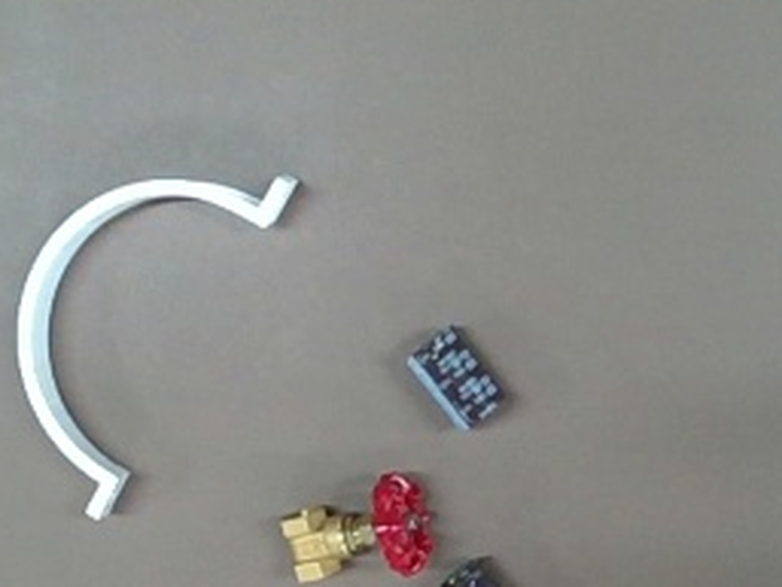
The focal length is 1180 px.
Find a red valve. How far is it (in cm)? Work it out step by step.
Location: (400, 518)
Endpoints: (396, 471), (408, 574)
Apparent size = √((408 − 396)² + (574 − 471)²) = 104 px
True size ≈ 5.1 cm
Depth = focal length × true size ÷ apparent size = 1180 × 5.1 ÷ 104 = 57.9 cm
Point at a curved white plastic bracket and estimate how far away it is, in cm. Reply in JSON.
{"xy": [260, 211], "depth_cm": 58.0}
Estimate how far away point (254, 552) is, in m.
0.63
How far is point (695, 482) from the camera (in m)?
0.61
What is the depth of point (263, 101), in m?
0.59
